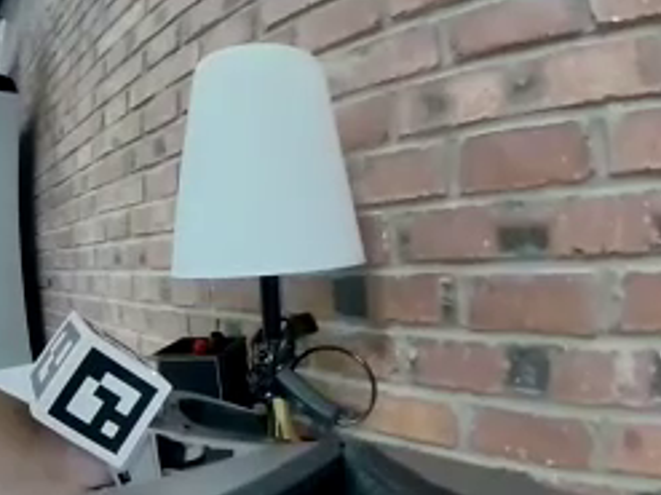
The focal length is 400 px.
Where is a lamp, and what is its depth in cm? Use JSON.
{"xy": [266, 199], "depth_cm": 27.5}
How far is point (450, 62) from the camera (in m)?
0.337
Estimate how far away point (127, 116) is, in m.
0.703
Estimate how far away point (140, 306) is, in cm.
70.1
